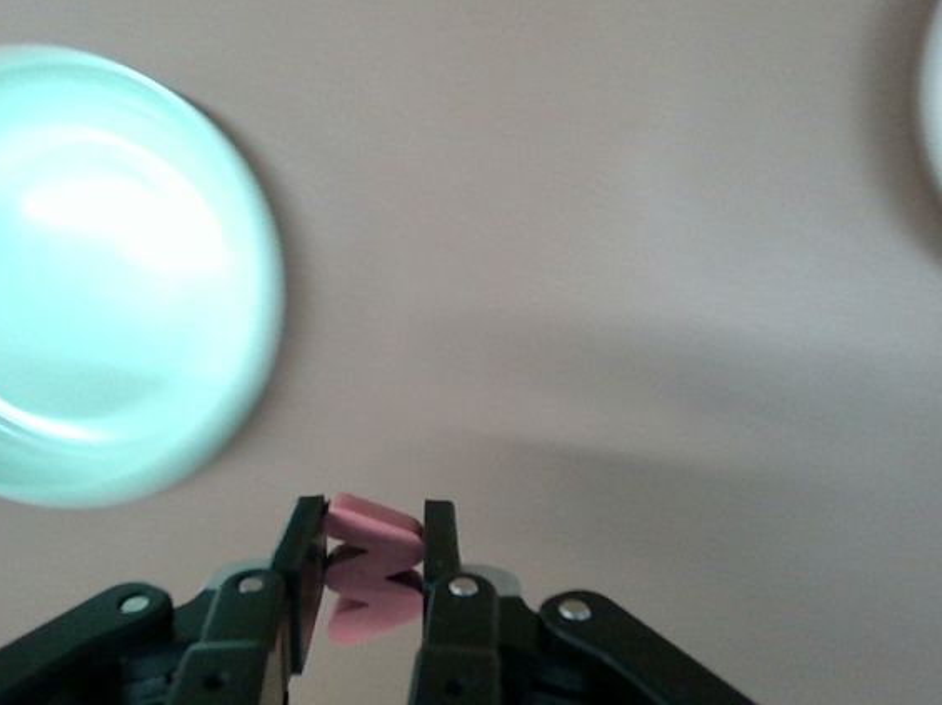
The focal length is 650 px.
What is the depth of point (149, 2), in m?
0.300
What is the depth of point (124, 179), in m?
0.299
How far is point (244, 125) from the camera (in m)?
0.303
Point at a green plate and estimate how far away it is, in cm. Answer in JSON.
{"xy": [80, 267], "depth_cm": 30.2}
